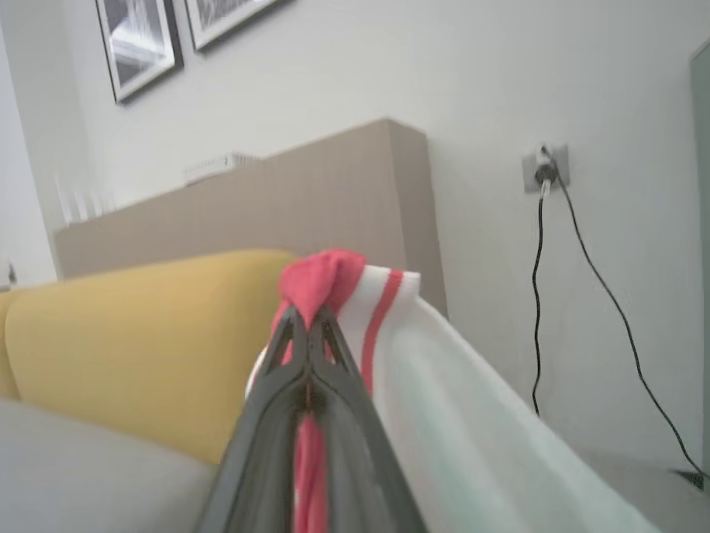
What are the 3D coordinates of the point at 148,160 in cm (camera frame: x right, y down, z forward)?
(-85.6, -44.2, 149.6)

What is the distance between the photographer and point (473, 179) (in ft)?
3.227

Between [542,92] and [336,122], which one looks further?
[336,122]

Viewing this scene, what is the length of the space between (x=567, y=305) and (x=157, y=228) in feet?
3.757

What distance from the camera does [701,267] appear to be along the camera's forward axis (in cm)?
81.5

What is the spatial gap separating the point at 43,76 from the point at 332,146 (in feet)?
5.213

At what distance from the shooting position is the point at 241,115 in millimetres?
1261

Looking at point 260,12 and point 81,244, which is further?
point 81,244

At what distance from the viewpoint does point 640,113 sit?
0.830 meters

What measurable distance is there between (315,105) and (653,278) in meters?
0.941

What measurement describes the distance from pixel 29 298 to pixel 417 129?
1264 mm

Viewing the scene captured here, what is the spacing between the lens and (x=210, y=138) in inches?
52.51

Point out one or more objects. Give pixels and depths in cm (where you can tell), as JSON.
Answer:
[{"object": "white wall", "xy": [430, 69], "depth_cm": 99.2}, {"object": "socket", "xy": [543, 168], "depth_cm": 88.8}, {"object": "yellow backrest", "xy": [121, 348], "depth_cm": 76.4}, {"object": "black cable", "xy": [600, 279]}]

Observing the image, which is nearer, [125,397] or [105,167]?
[125,397]

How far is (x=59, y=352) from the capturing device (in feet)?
3.027

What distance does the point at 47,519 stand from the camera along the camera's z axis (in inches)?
17.55

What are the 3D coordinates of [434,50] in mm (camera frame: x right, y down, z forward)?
(192, -534, 984)

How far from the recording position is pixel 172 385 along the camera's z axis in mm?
693
